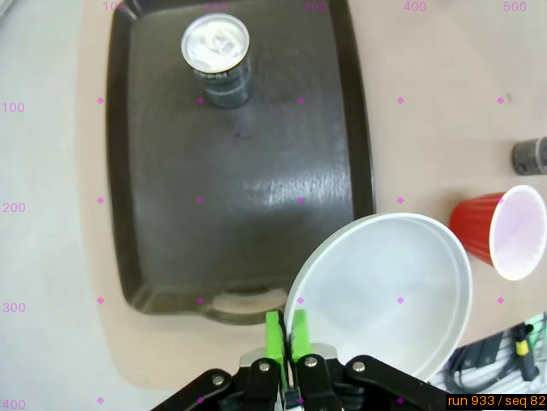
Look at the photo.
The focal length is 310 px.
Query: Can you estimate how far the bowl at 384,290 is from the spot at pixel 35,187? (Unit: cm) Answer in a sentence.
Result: I'd say 45.5 cm.
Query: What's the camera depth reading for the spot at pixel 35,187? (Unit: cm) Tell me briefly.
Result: About 36.1 cm from the camera.
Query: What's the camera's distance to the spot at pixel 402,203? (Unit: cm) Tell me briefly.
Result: Around 35.2 cm.
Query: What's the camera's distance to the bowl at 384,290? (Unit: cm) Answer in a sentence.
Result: The depth is 15.6 cm.
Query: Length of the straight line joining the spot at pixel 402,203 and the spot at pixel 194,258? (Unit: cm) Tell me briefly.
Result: 25.5 cm
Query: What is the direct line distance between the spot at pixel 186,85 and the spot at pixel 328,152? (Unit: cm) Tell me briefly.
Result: Around 18.3 cm.
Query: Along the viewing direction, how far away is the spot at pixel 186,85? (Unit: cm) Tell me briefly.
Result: 32.9 cm from the camera.
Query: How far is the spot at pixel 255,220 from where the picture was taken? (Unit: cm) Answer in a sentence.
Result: I'd estimate 35.2 cm.
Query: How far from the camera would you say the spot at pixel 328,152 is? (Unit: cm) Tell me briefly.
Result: Close to 35.1 cm.
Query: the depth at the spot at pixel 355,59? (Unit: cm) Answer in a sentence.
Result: I'd say 33.7 cm.
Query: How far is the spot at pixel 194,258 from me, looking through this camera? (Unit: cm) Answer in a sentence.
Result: It's roughly 34.8 cm from the lens.
